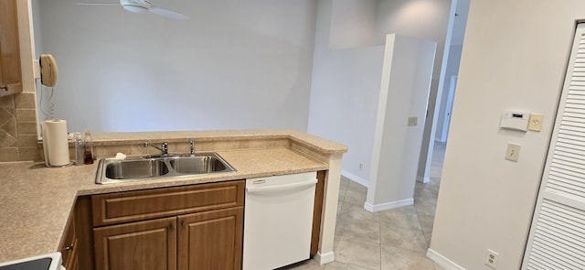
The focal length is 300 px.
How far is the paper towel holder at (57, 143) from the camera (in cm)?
180.2
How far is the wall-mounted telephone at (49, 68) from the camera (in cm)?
176.7
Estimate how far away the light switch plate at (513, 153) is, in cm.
197.5
